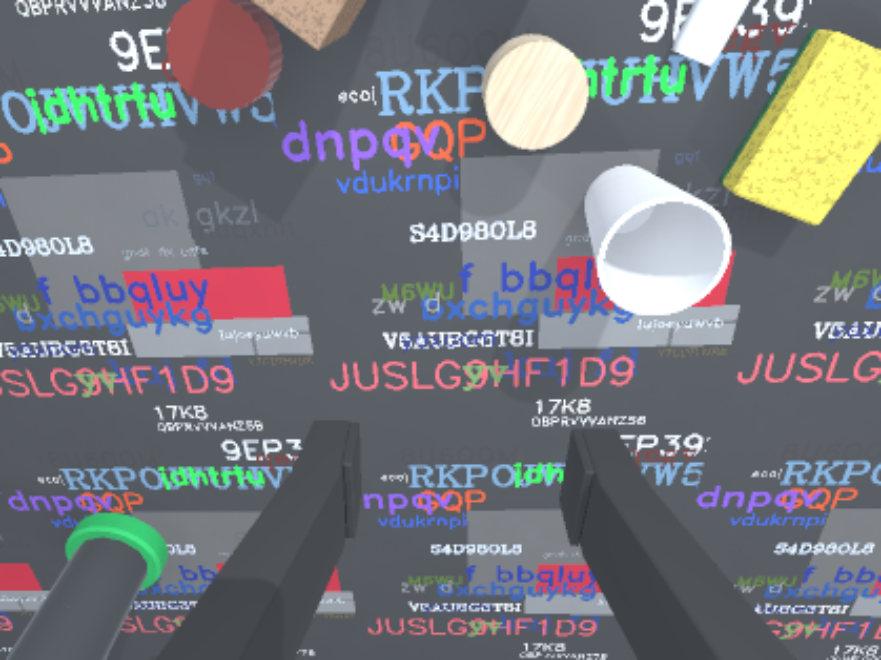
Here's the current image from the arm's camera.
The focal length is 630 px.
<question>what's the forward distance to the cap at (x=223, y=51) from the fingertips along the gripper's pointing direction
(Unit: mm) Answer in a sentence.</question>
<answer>Depth-wise, along the approach, the cap at (x=223, y=51) lies in front of the fingers by 265 millimeters.</answer>
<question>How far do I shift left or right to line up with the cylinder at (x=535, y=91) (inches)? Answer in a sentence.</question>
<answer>The sideways correction needed to align the end effector with the cylinder at (x=535, y=91) is 1.8 inches right.</answer>
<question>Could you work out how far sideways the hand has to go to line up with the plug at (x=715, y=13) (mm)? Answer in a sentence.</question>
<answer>The TCP must translate sideways to align with the plug at (x=715, y=13), by 147 millimeters right.</answer>
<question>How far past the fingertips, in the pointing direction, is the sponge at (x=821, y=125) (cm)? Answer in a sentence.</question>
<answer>The approach-axis offset between the TCP and the sponge at (x=821, y=125) is 26.2 centimeters.</answer>
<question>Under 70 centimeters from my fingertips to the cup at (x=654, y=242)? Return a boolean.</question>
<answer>True</answer>
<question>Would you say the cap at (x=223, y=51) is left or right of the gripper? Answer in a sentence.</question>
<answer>Relative to the end effector, the cap at (x=223, y=51) falls on the left.</answer>
